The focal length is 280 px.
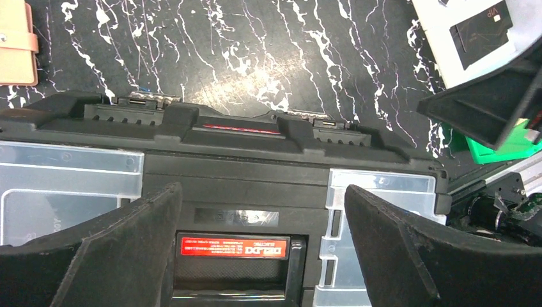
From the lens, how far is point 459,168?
49.6 cm

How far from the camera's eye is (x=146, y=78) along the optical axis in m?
0.39

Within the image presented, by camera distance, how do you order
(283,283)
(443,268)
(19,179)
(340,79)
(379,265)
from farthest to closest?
1. (340,79)
2. (283,283)
3. (19,179)
4. (379,265)
5. (443,268)

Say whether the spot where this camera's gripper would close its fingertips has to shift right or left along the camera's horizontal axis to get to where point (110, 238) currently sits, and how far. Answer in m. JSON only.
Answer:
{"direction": "left", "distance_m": 0.045}

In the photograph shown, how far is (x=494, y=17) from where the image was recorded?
457mm

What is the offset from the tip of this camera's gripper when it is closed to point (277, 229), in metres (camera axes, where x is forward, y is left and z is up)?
(0.081, -0.012, -0.043)

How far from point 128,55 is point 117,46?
18 mm

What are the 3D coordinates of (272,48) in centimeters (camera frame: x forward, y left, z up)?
(41.6, -1.0, 16.2)

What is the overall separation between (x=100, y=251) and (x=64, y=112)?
19.7cm

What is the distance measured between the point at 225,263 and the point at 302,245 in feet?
0.22

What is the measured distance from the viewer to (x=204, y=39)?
0.40 metres

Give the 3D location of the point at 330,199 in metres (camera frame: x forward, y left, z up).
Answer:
(0.235, -0.054, -0.036)

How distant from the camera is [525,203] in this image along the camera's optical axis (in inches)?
16.11

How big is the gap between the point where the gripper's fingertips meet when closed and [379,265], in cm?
6.8

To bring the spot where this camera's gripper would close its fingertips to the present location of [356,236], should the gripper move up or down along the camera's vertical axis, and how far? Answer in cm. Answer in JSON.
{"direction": "down", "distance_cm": 2.1}

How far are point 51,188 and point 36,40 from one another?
0.28 meters

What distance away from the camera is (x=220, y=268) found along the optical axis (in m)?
0.23

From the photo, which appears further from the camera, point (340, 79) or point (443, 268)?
point (340, 79)

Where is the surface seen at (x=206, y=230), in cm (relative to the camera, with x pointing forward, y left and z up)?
(22.0, 4.7, -5.9)

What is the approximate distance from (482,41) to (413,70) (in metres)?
0.13

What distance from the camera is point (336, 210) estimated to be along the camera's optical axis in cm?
23.7

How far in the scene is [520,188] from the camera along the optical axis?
1.700ft

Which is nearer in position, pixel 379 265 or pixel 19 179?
pixel 379 265

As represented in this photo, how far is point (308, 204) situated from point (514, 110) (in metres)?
0.17

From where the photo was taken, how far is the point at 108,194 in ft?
0.67

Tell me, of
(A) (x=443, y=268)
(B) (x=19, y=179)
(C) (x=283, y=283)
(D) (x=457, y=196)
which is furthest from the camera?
(D) (x=457, y=196)

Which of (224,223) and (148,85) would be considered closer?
(224,223)
